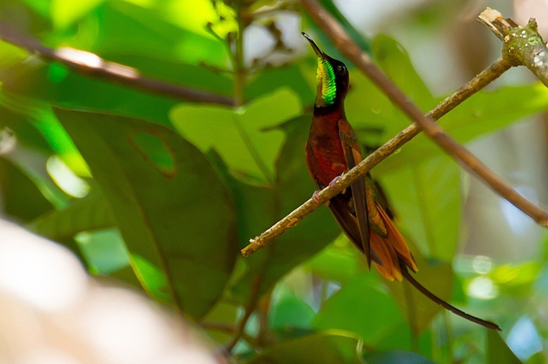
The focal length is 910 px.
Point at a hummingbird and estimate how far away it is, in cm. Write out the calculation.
Location: (361, 192)
Opposite edges: (304, 34), (480, 324)
Apparent span = sqrt((480 - 304)^2 + (324 - 34)^2) = 339 px
Actual span ≈ 16.4 cm
Depth = focal length * actual span / apparent span = 910 * 16.4 / 339 = 44.0 cm
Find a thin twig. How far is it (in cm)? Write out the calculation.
Location: (376, 157)
Opposite edges: (244, 253), (505, 62)
Apparent span = sqrt((505 - 244)^2 + (253 - 62)^2) = 323 px
Actual span ≈ 13.9 cm
Depth = focal length * actual span / apparent span = 910 * 13.9 / 323 = 39.2 cm
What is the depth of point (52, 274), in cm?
52.2
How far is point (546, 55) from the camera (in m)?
0.404
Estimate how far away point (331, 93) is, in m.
0.433
